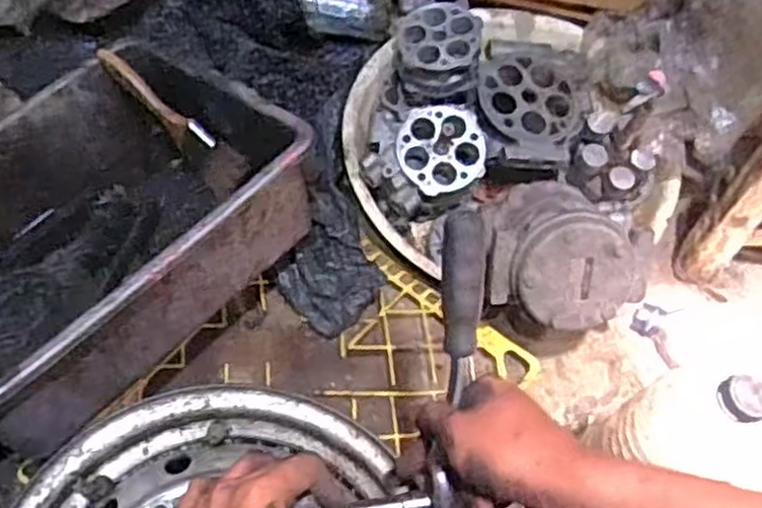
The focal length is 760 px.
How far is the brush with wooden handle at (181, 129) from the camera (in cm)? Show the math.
Edge pixels: (106, 49), (231, 193)
Physical size ≈ 20.4 cm
Size in the image = √((231 − 106)² + (193 − 49)²) = 191 px
Distance from the camera = focal length × physical size ÷ size in the image = 760 × 20.4 ÷ 191 = 81.2 cm
